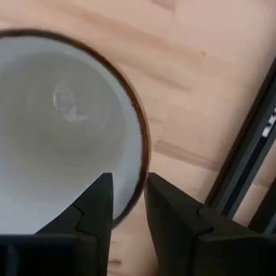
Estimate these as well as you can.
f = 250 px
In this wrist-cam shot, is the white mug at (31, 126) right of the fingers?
no
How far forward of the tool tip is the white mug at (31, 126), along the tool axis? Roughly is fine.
I'd say 0.10 m.
